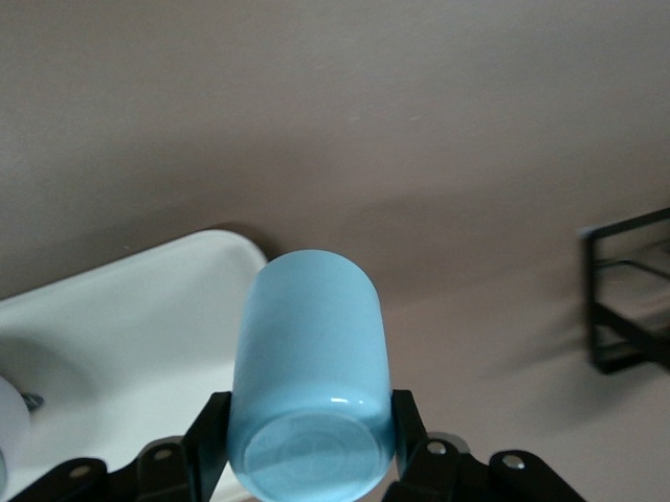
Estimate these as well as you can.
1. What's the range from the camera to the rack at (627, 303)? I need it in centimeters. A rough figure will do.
Approx. 33 cm.
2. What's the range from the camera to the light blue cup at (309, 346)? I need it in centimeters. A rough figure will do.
Approx. 14 cm.
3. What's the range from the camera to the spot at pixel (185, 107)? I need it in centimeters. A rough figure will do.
Approx. 23 cm.
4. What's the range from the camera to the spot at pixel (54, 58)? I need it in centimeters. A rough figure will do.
Approx. 22 cm.
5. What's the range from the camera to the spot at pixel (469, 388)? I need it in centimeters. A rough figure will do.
Approx. 34 cm.
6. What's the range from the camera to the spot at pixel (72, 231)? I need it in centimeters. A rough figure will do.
Approx. 25 cm.
